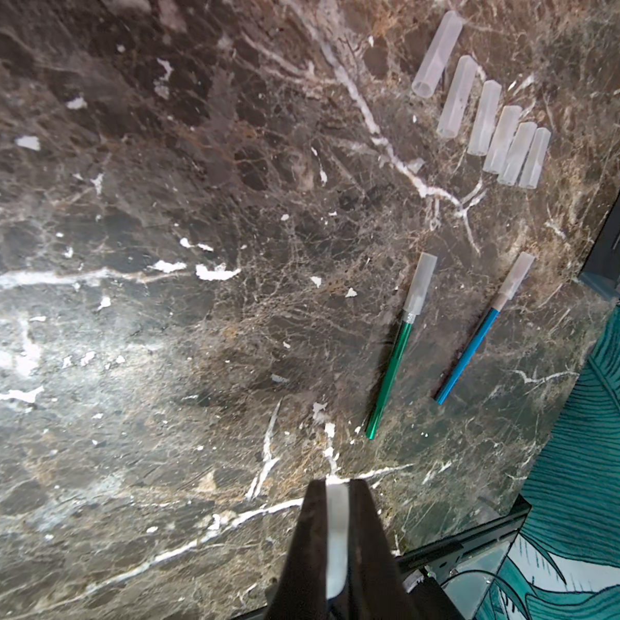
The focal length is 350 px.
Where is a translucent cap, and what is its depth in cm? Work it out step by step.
Pixel: (426, 263)
Edge pixels: (411, 314), (429, 254)
Size in pixels = sqrt((429 - 411)**2 + (314 - 254)**2) = 63 px
Real size ~ 4.1 cm
Depth = focal length * real size / size in pixels = 350 * 4.1 / 63 = 22.8 cm
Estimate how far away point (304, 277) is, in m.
0.200
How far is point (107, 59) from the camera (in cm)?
12.4
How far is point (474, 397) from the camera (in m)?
0.359
